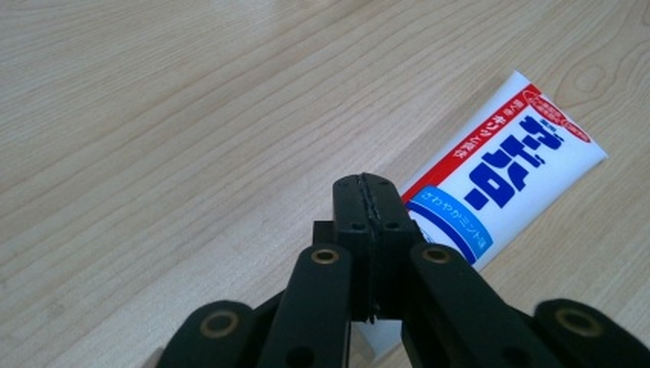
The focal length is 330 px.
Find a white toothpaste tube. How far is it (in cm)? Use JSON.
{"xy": [520, 154], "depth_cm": 14.5}
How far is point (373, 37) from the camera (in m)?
0.190
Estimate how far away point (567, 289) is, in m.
0.142
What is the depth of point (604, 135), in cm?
17.3
